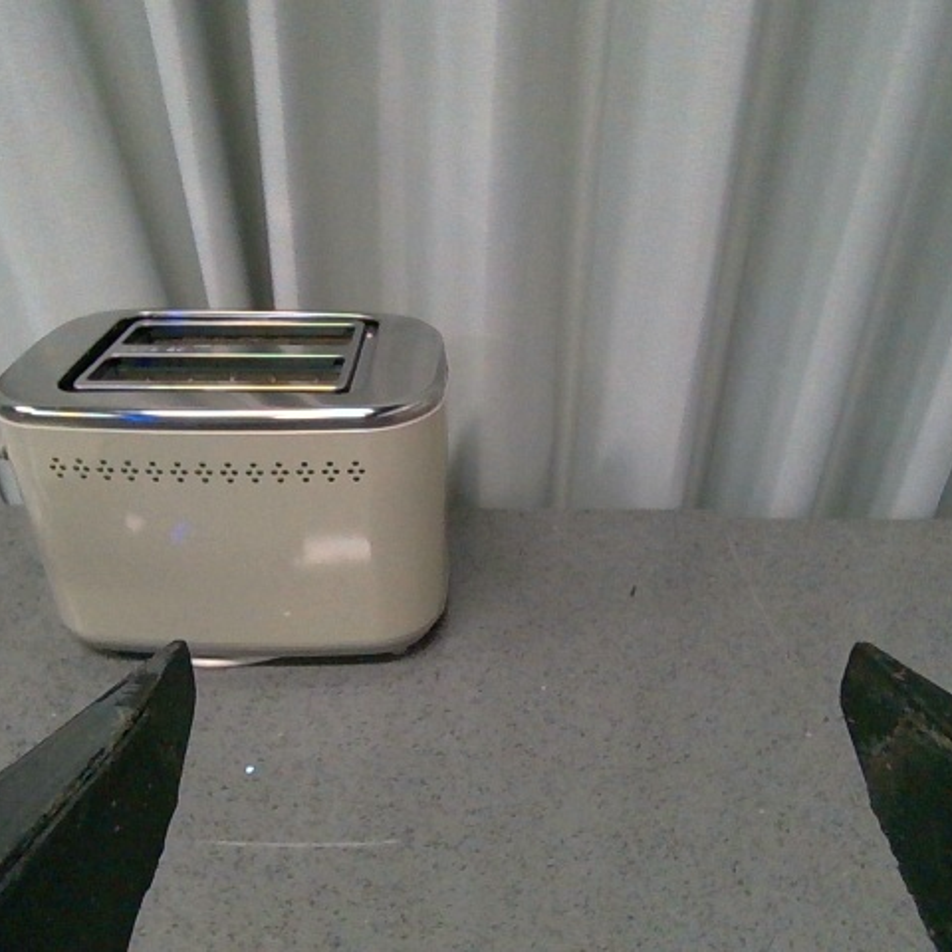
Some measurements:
> Where is the toaster left-right relative to the gripper fingers, and how far? Roughly is fine.
Roughly 11cm left for the toaster.
> Compute the depth of the toaster in camera coordinates. Roughly is fine.
The depth is 43cm.
